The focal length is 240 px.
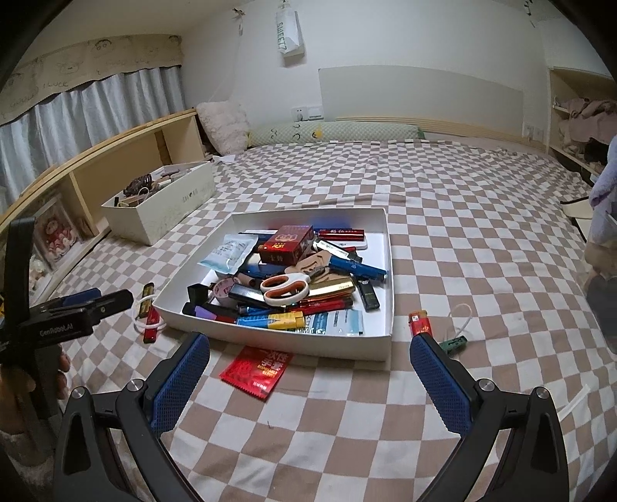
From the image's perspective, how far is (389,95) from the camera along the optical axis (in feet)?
3.062

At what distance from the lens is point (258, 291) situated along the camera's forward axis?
29.8cm

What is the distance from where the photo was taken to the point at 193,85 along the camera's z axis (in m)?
1.044

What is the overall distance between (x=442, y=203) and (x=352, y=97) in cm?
88.8

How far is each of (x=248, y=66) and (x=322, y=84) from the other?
1.471 feet

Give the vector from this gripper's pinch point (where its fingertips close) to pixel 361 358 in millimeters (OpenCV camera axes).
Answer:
(52, 59, 101)

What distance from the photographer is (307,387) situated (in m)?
0.220

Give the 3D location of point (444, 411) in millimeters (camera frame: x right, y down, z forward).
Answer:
(51, 55, 68)

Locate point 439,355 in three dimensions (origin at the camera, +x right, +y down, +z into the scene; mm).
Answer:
(53, 37, 83)

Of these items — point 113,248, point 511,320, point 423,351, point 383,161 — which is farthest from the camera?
point 383,161

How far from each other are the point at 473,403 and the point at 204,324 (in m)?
0.271

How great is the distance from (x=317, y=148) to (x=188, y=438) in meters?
1.067

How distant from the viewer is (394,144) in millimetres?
909

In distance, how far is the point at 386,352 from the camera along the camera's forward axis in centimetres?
21.7

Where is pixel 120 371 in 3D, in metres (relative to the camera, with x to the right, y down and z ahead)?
(-0.271, 0.150, 0.231)

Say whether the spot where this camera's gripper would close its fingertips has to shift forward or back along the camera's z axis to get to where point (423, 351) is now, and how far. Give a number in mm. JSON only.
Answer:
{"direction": "back", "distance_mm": 36}

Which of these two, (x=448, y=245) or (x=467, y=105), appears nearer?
(x=448, y=245)

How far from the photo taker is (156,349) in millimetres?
270

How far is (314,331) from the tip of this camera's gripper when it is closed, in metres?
0.121

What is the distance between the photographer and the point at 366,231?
427 mm

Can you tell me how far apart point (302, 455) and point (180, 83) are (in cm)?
179.3

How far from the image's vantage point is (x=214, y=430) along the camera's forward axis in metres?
0.181

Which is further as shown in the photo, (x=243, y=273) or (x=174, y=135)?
(x=174, y=135)

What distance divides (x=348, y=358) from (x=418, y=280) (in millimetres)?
158

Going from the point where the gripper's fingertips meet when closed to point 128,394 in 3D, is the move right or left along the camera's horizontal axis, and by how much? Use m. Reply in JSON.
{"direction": "left", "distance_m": 0.064}

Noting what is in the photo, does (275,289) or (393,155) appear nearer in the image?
(275,289)

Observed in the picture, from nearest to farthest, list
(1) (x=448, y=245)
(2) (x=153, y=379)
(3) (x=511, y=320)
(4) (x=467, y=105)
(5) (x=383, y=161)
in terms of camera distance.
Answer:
(2) (x=153, y=379) → (3) (x=511, y=320) → (1) (x=448, y=245) → (5) (x=383, y=161) → (4) (x=467, y=105)
